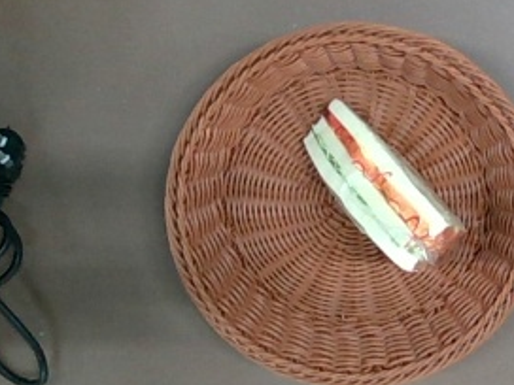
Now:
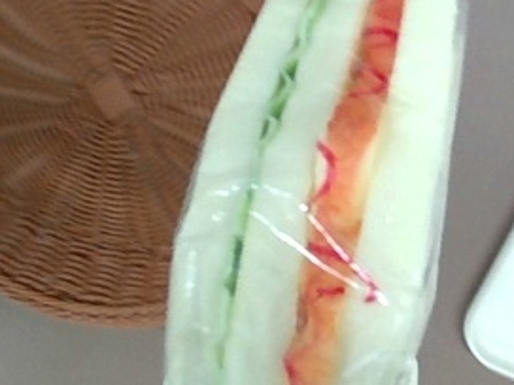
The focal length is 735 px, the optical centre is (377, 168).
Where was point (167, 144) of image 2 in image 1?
hidden
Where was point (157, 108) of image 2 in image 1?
hidden
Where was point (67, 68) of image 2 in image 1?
[310, 197]
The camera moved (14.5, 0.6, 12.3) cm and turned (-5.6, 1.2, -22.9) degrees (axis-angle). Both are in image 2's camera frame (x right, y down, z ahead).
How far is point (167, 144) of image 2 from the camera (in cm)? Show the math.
Match in image 1: hidden, so can't triangulate
Depth ≈ 49.6 cm
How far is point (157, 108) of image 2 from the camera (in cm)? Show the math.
Match in image 1: hidden, so can't triangulate
Depth ≈ 48.9 cm
